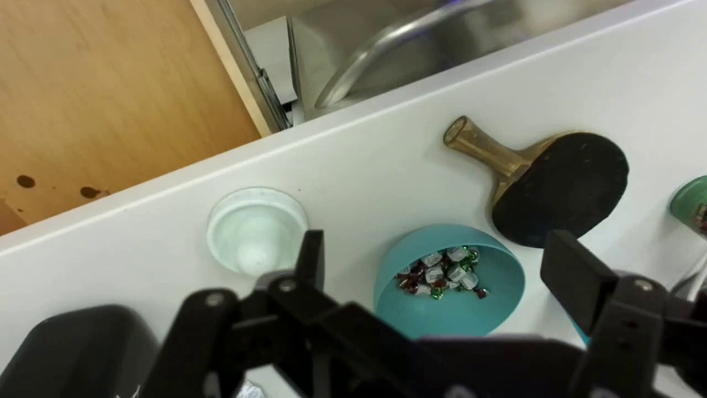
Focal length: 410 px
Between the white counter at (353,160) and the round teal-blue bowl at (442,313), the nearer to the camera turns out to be the white counter.
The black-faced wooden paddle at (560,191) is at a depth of 0.449 meters.
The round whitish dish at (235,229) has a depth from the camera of 0.413 meters.
